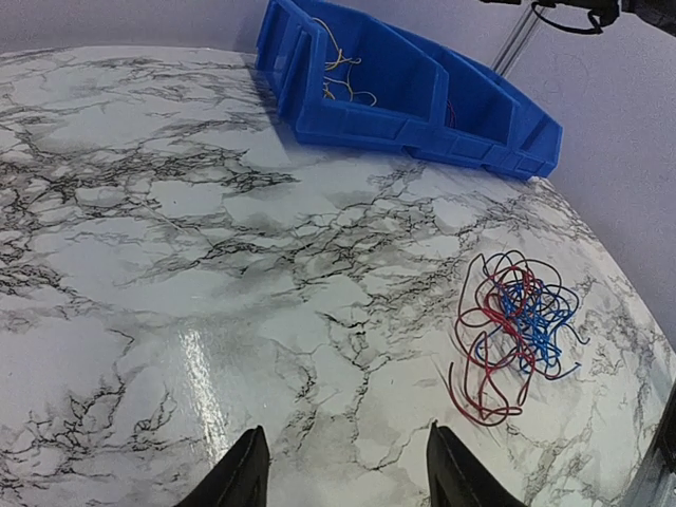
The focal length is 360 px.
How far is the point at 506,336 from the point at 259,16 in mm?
551

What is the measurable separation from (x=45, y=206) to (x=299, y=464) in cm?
23.4

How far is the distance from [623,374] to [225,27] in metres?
0.719

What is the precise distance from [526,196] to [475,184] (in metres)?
0.122

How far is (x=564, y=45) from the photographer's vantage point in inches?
22.72

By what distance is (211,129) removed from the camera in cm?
30.9

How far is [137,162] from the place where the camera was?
0.809 feet

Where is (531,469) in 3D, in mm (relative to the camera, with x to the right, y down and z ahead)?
(132, 147, 198)

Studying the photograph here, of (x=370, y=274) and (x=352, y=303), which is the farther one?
(x=370, y=274)

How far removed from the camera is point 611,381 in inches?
11.61

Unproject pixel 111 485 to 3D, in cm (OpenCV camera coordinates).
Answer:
(-10.5, 10.1, 11.5)

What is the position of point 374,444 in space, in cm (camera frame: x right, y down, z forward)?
(1.6, 10.1, 17.9)

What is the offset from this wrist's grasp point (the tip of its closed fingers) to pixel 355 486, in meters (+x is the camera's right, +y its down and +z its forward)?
(0.005, 0.063, 0.066)

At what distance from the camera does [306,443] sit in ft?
0.547

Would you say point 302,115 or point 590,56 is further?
point 590,56

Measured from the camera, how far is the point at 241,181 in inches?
10.86

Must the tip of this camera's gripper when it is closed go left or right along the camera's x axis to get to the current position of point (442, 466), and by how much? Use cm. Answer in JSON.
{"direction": "right", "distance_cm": 2.3}

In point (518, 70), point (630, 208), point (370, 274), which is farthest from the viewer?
point (518, 70)

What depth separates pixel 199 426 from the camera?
0.497ft

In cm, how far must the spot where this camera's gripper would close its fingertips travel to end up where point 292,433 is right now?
8.7

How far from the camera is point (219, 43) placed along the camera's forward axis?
0.466 metres

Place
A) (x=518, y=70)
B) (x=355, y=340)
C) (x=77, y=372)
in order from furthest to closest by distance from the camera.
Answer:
1. (x=518, y=70)
2. (x=355, y=340)
3. (x=77, y=372)

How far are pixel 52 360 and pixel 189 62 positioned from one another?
1.326 feet

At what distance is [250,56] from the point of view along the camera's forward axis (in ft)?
1.528

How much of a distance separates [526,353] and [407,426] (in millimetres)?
141

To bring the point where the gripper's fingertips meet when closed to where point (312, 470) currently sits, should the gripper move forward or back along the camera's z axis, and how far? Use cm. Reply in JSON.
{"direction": "forward", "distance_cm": 6.5}

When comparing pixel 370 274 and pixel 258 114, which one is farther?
pixel 258 114
